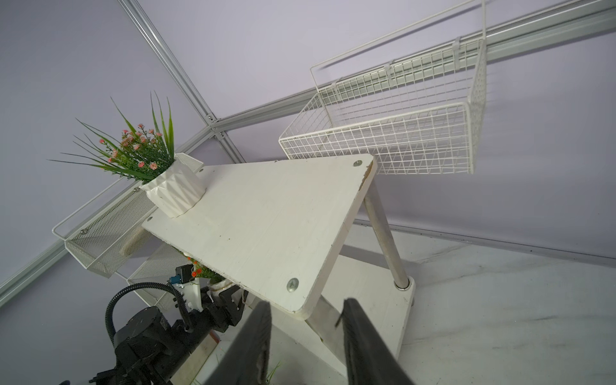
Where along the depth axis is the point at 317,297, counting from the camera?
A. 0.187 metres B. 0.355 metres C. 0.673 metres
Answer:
A
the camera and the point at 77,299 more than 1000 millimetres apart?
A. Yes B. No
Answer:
B
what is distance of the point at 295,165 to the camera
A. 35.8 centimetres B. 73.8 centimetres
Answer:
A
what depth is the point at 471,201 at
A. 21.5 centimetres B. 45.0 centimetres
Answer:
B
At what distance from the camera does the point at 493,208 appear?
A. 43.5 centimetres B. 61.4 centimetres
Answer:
A
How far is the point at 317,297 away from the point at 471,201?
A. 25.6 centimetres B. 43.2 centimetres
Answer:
B
